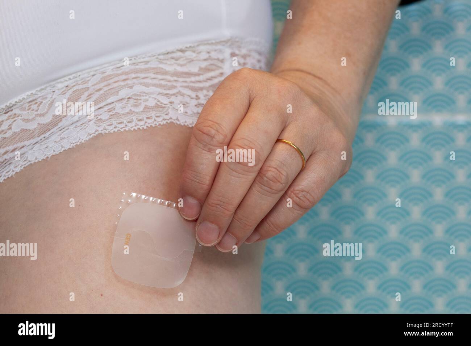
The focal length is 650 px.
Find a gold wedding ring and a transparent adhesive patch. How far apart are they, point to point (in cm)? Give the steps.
Gold wedding ring: at (296, 148), depth ≈ 34.1 cm
Transparent adhesive patch: at (152, 242), depth ≈ 35.3 cm
Gap in the image plane ≈ 9.2 cm
Depth gap = 35.3 − 34.1 = 1.2 cm
Distance = √(gap in the image plane² + depth gap²) = √(9.2² + 1.2²) = 9.3 cm
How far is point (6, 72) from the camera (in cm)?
36.0
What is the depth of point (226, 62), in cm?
39.7
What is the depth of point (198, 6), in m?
0.386
